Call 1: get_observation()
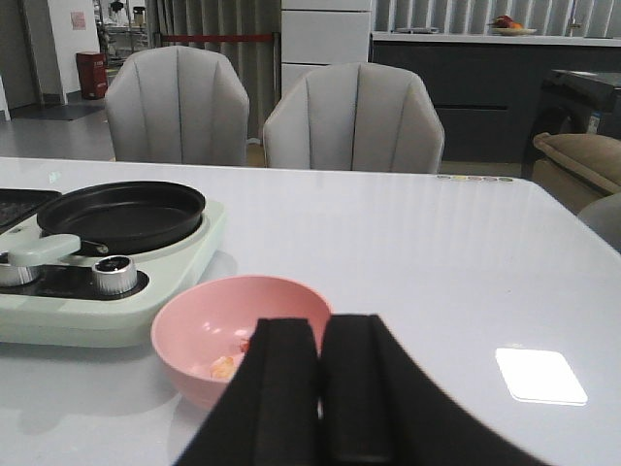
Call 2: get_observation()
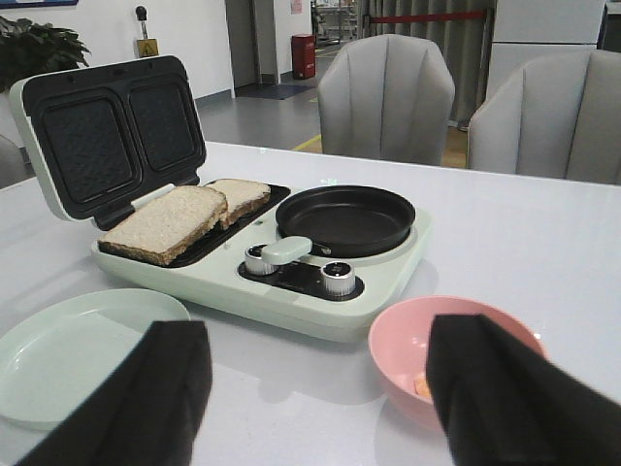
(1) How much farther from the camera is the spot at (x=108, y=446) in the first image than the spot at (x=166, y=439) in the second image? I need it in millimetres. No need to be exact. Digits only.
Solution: 244
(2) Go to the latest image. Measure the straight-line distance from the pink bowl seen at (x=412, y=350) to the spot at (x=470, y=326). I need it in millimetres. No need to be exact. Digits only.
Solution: 334
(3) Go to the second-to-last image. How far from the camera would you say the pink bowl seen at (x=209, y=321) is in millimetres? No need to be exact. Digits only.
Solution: 392
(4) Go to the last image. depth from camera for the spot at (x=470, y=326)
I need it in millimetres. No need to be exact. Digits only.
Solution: 103
